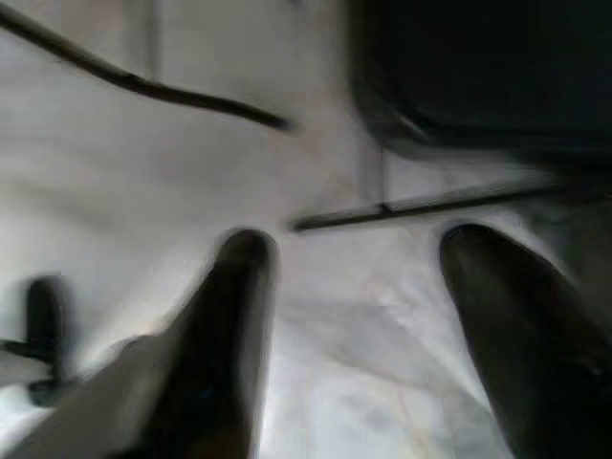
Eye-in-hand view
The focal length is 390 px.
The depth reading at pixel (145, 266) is 612 mm.
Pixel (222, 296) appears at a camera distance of 70 mm.
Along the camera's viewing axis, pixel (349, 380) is 651 mm out.
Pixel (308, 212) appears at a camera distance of 658 mm.
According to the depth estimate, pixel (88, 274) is 599 mm from the camera.
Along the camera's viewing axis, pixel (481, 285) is 83 mm out.
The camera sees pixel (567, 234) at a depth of 757 mm.
